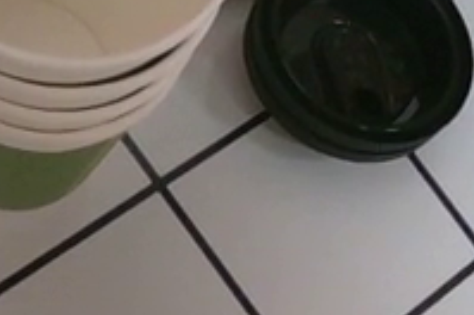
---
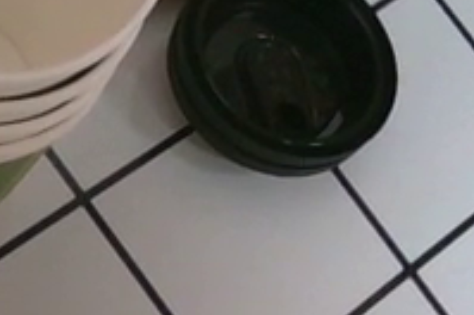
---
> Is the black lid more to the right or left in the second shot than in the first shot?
left
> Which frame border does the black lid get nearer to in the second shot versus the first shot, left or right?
left
